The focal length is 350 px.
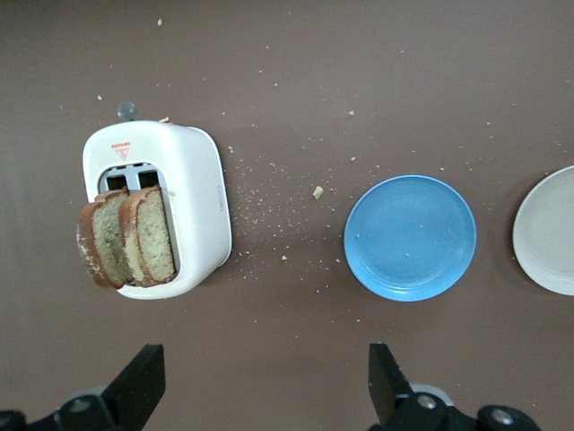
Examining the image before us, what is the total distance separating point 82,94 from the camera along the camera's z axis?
1.859ft

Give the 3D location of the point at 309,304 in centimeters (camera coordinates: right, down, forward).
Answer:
(3.3, 14.4, 58.8)

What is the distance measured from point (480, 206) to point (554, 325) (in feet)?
0.754

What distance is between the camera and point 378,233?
1.804 ft

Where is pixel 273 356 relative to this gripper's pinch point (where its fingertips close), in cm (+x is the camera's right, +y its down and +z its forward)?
(-2.0, 18.0, 44.6)

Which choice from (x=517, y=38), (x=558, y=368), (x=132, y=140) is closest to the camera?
(x=132, y=140)

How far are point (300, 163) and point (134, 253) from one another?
0.291m

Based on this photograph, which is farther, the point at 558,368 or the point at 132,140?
the point at 558,368

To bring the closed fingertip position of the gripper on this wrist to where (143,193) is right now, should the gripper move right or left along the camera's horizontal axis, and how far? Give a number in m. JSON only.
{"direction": "left", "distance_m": 0.151}

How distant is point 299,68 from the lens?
0.528 meters

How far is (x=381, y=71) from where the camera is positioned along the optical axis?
51.7 centimetres

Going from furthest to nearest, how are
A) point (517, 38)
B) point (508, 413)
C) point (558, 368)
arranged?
point (558, 368), point (517, 38), point (508, 413)

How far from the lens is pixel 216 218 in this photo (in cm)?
50.2

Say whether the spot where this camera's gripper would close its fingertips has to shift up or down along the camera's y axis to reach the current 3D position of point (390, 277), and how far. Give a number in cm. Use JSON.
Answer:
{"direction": "down", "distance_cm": 3.0}

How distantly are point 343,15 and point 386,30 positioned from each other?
0.221 ft

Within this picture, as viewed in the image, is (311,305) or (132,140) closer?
(132,140)

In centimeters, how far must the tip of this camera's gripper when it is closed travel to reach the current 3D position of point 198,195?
31.5

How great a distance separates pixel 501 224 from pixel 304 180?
1.026ft

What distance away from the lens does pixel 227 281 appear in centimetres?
59.6

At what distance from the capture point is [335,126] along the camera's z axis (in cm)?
53.6

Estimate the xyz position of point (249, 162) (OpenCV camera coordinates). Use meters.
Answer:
(-0.065, -0.090, 0.558)

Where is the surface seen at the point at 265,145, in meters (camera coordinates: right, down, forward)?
(-0.038, -0.118, 0.551)

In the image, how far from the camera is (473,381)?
58.0 cm

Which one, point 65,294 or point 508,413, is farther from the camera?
point 65,294

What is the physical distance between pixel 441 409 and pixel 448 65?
0.529 m

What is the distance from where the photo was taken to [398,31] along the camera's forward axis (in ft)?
1.658

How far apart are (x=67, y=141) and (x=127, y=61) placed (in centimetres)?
17.1
